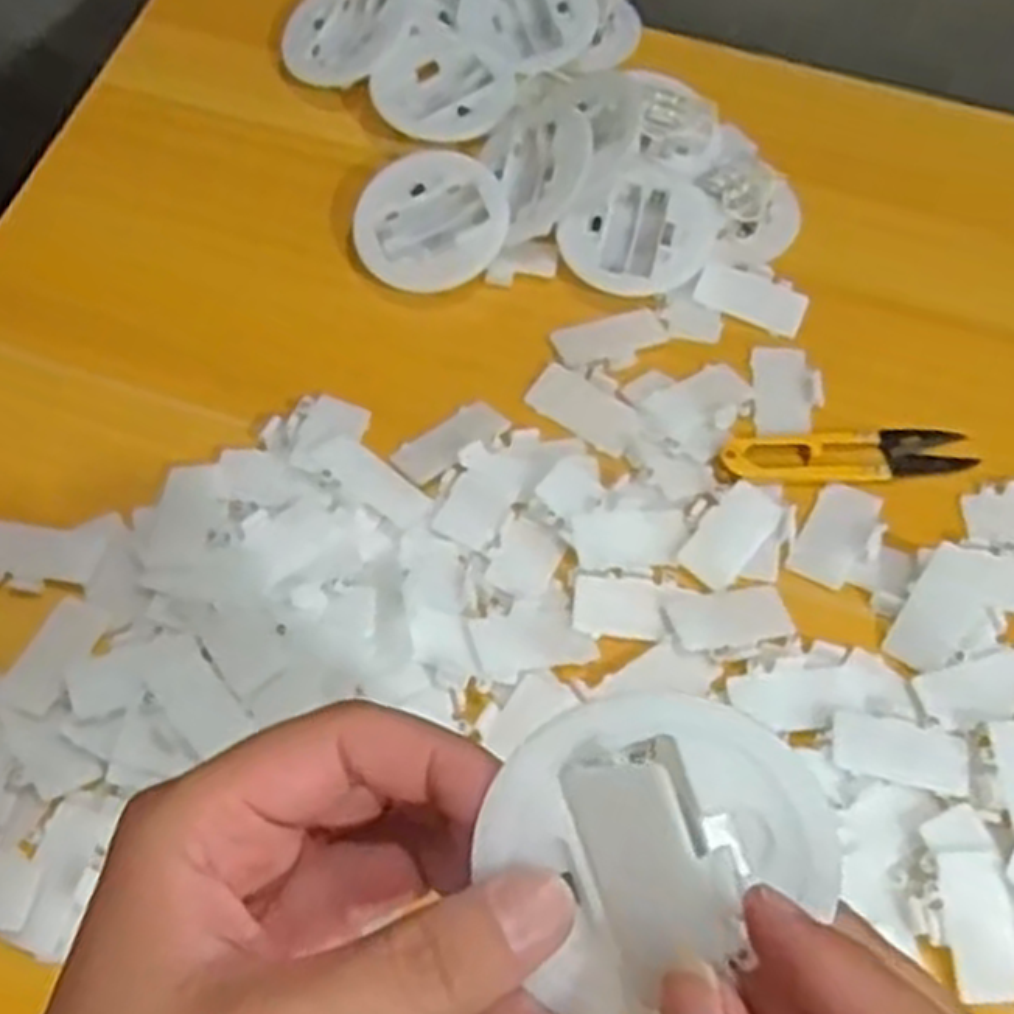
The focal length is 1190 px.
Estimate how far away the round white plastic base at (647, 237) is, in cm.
53.1
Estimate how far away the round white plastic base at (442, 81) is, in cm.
56.7
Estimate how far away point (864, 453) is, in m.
0.482
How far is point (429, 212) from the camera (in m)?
0.522
